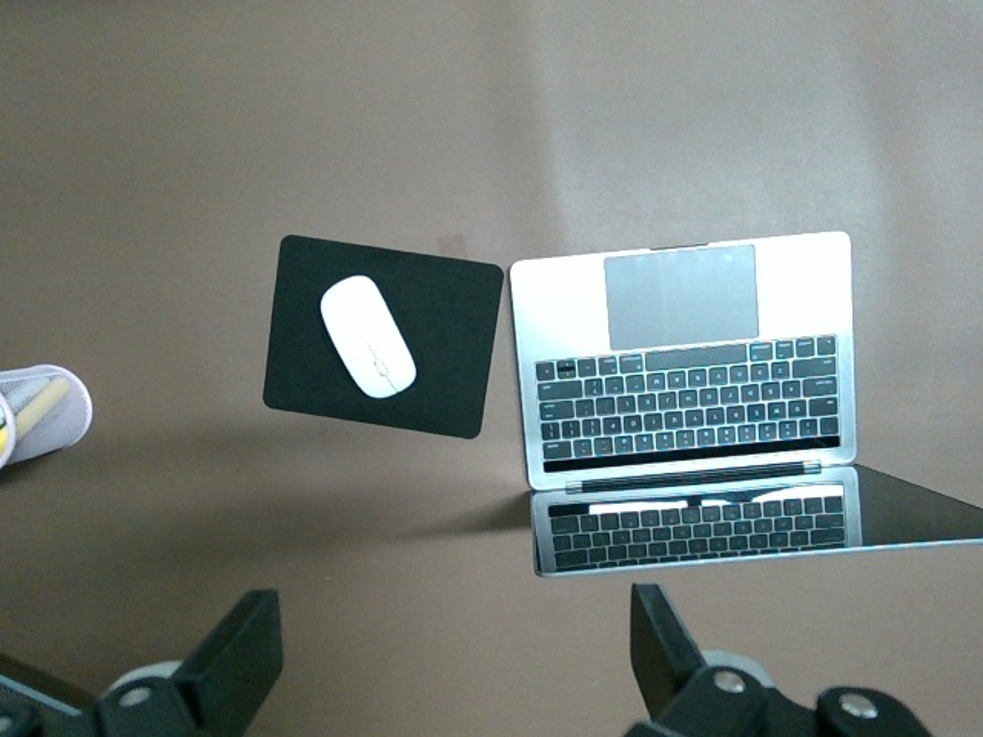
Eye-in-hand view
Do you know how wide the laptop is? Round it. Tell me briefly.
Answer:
Maybe 30 cm.
